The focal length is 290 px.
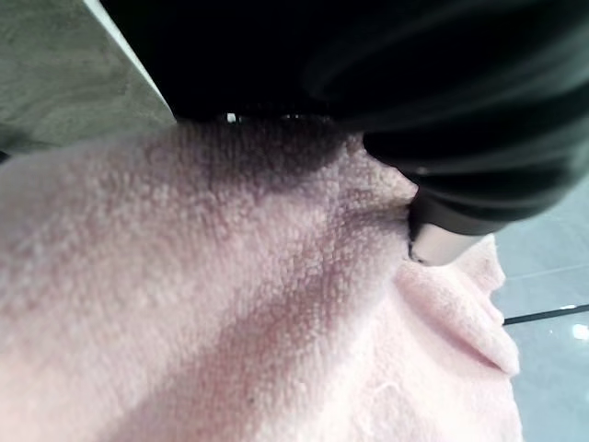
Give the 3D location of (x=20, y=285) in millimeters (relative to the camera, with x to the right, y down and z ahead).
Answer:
(-67, 11, 69)

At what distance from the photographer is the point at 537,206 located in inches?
2.52

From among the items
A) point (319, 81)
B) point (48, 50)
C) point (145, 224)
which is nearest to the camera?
point (319, 81)

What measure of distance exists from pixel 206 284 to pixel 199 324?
1.2 centimetres

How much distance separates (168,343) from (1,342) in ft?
0.120

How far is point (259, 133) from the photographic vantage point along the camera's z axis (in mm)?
91

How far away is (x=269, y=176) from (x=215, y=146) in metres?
0.018

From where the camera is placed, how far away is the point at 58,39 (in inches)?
5.05

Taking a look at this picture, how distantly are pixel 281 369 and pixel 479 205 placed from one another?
73mm

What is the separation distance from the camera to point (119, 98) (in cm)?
16.3

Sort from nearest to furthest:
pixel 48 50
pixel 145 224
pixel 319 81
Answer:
1. pixel 319 81
2. pixel 145 224
3. pixel 48 50

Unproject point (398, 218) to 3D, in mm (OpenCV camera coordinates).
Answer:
(32, -6, 94)

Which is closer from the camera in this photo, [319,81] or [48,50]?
[319,81]

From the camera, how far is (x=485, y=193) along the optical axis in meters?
0.064

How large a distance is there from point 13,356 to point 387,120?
3.95 inches

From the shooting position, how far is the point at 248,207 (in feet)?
0.302

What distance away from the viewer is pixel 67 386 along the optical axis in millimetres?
75

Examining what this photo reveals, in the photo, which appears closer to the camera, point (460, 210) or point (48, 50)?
point (460, 210)

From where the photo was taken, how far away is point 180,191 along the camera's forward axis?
0.087m

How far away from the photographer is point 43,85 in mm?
153

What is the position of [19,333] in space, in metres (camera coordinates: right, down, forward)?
(-0.067, 0.023, 0.068)

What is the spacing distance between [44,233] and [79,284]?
0.015 metres
